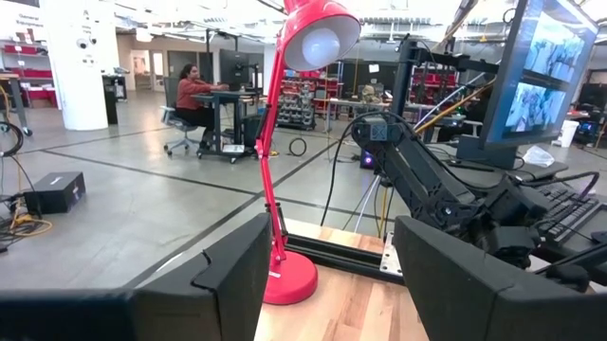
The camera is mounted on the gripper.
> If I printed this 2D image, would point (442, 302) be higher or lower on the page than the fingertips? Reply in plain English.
In the 2D image, point (442, 302) appears lower than the fingertips.
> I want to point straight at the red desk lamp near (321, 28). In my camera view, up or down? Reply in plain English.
Go up.
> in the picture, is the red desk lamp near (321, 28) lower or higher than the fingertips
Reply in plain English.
The red desk lamp near (321, 28) is higher in the picture.
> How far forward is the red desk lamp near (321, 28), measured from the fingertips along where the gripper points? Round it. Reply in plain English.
Approximately 38 centimeters.
